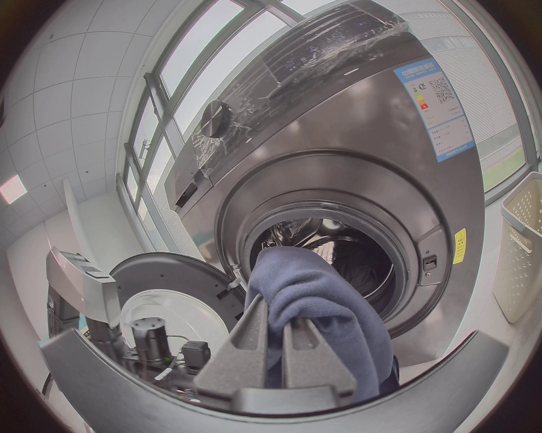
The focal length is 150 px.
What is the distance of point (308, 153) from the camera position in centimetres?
16.9

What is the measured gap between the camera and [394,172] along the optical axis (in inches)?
5.15

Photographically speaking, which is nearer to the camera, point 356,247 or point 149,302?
point 149,302

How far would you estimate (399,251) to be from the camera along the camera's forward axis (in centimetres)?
15.7

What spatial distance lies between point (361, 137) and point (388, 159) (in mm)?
38

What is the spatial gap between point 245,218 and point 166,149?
1975mm

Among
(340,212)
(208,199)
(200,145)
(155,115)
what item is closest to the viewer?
(340,212)

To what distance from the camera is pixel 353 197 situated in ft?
0.557

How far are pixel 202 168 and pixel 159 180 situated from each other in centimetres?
233.7

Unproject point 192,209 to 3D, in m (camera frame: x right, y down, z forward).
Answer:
(-0.190, -0.016, 0.327)

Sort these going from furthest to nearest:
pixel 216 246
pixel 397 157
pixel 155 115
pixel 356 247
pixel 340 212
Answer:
1. pixel 155 115
2. pixel 356 247
3. pixel 216 246
4. pixel 340 212
5. pixel 397 157

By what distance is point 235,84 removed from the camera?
167 millimetres

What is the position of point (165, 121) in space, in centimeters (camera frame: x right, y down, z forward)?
(-122.7, -111.2, 128.7)

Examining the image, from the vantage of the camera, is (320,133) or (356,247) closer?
(320,133)

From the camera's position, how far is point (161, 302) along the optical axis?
252 mm

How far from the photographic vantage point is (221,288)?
0.316 meters

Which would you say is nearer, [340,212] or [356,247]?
[340,212]

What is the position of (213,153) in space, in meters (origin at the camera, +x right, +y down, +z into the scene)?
(-0.095, -0.104, 0.221)

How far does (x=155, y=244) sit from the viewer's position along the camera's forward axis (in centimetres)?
284.7

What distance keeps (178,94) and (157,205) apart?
193.4cm

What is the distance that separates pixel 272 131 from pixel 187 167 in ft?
0.654

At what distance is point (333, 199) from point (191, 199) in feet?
0.972

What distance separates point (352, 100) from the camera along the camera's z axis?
0.119 meters
